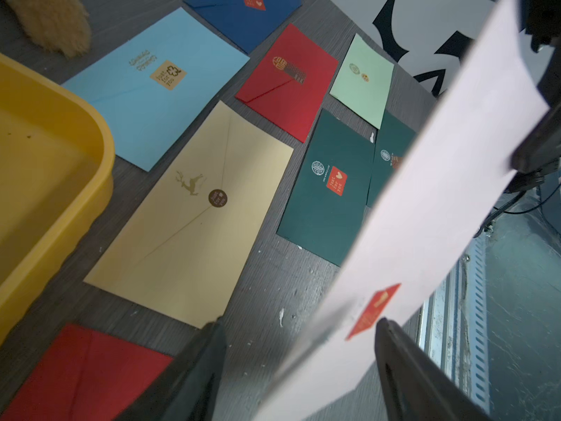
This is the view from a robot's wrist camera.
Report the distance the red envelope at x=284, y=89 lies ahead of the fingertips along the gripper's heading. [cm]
Roughly 32.8 centimetres ahead of the tips.
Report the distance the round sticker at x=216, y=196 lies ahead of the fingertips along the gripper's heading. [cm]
Roughly 16.5 centimetres ahead of the tips.
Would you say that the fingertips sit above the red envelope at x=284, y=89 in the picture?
No.
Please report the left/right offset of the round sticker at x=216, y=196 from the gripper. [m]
Looks like 0.083 metres left.
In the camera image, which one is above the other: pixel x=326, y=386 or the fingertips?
The fingertips appear above pixel x=326, y=386 in the camera image.
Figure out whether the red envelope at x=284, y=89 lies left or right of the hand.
Looks like left.
